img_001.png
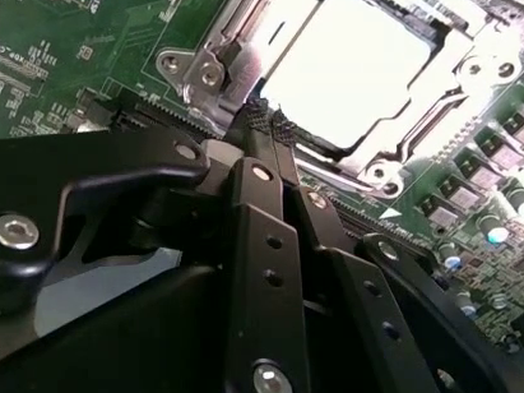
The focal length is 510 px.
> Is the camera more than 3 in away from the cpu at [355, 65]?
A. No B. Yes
B
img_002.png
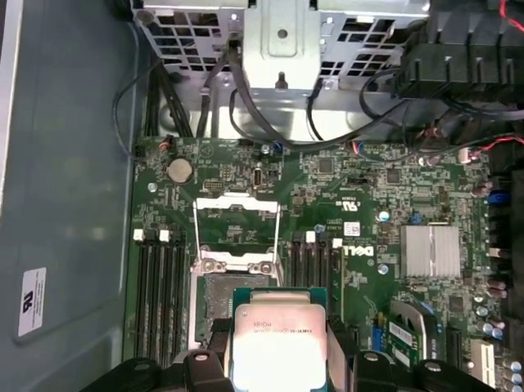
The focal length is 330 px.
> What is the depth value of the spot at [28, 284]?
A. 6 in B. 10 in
A
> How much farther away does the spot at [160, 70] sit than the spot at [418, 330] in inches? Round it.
3 in
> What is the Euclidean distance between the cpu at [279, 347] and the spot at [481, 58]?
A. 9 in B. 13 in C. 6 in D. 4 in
A
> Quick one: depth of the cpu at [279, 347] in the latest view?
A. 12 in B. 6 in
B
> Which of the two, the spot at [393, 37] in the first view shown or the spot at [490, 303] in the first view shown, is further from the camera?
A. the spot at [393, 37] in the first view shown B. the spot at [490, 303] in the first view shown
B
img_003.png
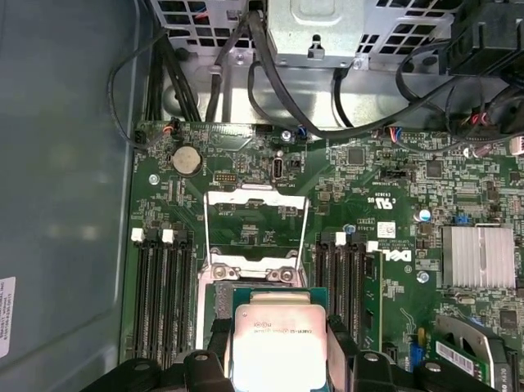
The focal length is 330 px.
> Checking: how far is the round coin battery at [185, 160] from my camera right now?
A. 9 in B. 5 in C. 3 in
A
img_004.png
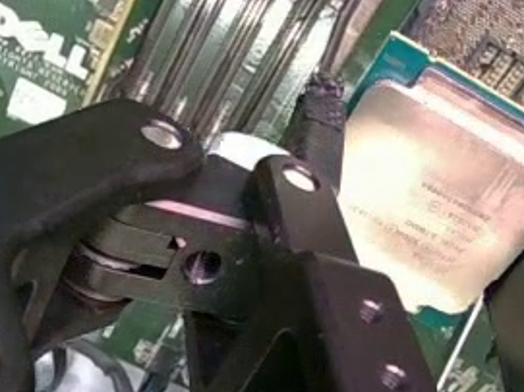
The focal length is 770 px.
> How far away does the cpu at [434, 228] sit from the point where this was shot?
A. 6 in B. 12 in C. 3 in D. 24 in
A
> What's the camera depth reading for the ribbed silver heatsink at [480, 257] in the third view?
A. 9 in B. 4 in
A
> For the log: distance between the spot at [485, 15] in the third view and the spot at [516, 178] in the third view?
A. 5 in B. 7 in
A
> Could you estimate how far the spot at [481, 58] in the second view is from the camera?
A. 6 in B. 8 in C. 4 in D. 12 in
B
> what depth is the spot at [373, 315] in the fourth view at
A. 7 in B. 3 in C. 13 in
B
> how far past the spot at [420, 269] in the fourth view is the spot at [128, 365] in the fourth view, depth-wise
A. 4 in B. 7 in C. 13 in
A
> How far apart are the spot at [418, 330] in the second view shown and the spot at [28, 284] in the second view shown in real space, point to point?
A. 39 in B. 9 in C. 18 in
B
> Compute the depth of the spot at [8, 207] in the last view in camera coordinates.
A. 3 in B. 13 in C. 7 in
A
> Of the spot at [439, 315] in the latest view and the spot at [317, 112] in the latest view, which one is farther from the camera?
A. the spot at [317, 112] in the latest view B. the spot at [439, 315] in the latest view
B
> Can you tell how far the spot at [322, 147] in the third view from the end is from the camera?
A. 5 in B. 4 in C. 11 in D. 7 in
C
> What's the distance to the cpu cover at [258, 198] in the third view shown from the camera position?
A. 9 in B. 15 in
A
